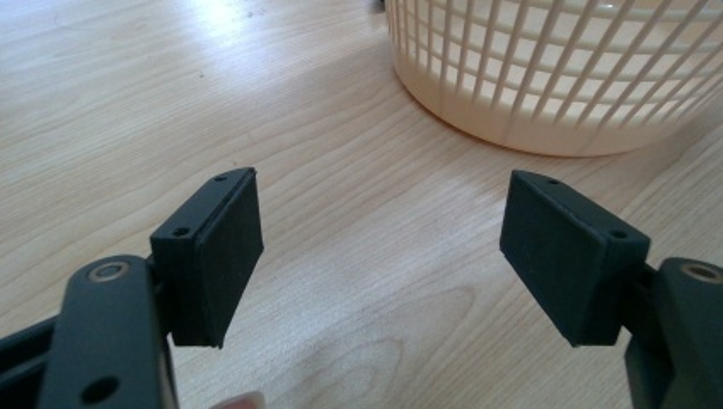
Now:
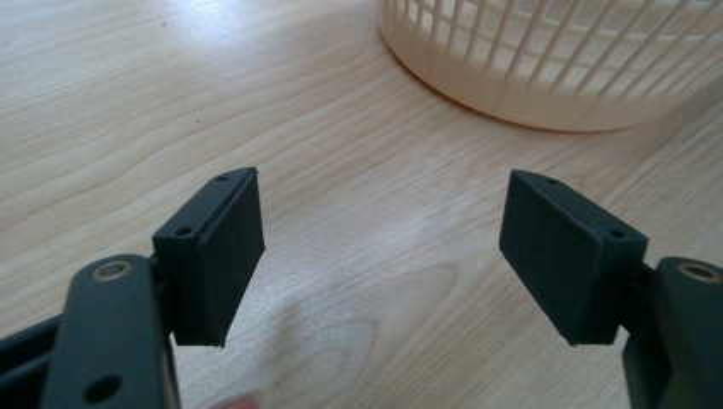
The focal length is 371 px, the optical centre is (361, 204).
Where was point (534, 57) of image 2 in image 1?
[536, 94]
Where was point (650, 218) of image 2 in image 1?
[659, 237]
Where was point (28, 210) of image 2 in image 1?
[96, 248]
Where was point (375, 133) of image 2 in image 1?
[394, 167]
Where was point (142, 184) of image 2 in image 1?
hidden
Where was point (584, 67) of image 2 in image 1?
[583, 101]
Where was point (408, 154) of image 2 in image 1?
[425, 184]
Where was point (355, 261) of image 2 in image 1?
[380, 286]
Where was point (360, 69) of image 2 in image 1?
[378, 106]
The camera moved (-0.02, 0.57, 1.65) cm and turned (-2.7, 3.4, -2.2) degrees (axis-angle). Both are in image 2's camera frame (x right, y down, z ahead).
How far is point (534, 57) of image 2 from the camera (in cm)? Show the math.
Match in image 1: (536, 94)
Lens distortion: small
Corrected for the turn = (536, 94) rotated by (2.7, -3.4, 2.2) degrees = (516, 84)
Shift in y = 84 − 57 = 27 px
Pixels from centre = 84 − 204 = -120 px
Depth = (focal length × move down − pixels from centre × move ahead) ÷ shift = (371 × 0.57 − (-120) × 1.65) ÷ 27 = (211.47 − (-198)) ÷ 27 = 409.47 ÷ 27 = 15.2 cm
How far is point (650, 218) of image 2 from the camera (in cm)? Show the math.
Match in image 1: (659, 237)
Lens distortion: small
Corrected for the turn = (659, 237) rotated by (2.7, -3.4, 2.2) degrees = (622, 229)
Shift in x = 622 − 650 = -28 px
Pixels from centre = 622 − 361 = 261 px
Depth = (focal length × move right − pixels from centre × move ahead) ÷ shift = (371 × (-0.02) − 261 × 1.65) ÷ (-28) = (-7.42 − 430.65) ÷ (-28) = -438.07 ÷ (-28) = 15.6 cm
